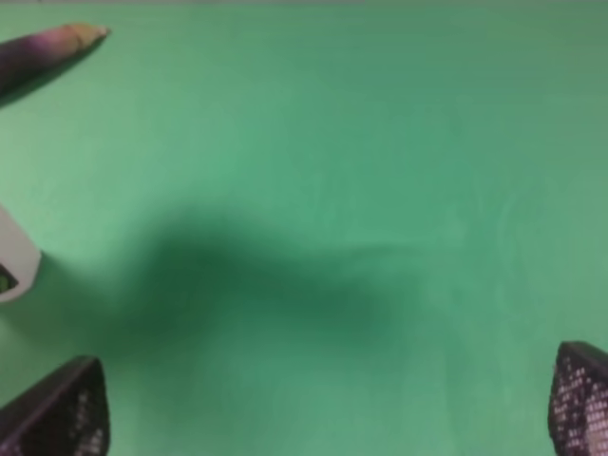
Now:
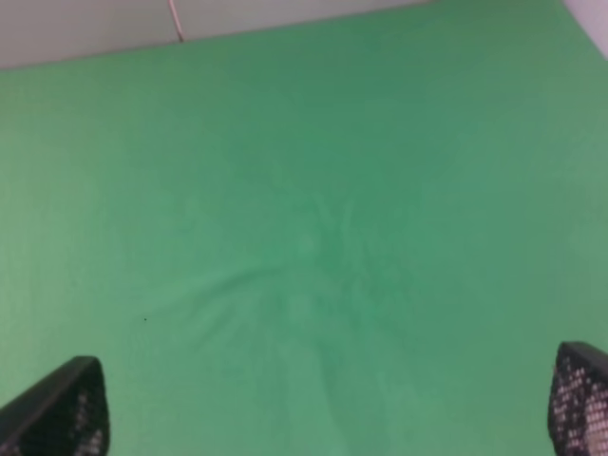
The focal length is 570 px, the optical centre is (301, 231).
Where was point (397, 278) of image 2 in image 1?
[549, 283]
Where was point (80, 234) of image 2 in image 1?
[239, 166]
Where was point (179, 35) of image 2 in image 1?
out of view
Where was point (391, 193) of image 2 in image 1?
[562, 192]
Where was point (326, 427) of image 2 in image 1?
[439, 412]
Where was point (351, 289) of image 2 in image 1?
[495, 282]
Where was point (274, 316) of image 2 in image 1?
[407, 289]
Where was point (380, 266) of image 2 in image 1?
[532, 266]
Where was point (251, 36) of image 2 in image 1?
out of view
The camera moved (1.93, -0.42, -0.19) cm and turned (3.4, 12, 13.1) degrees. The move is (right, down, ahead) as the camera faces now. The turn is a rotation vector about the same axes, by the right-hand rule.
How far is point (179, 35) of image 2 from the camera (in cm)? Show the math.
Same point in image 1: out of view, so can't triangulate
Depth by eye: about 63.0 cm
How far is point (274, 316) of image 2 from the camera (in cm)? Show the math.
Same point in image 1: (407, 289)
Lens distortion: small
Corrected for the turn = (407, 289) rotated by (-3.4, -12, -13.1) degrees = (302, 310)
Parallax in x = 302 - 274 = 28 px
Pixels from centre = 302 - 301 = 1 px
Depth = (focal length * move right - pixels from centre * move ahead) / parallax = (570 * 1.93 - 1 * (-0.19)) / 28 = (1100.1 - (-0.19)) / 28 = 1100.29 / 28 = 39.3 cm
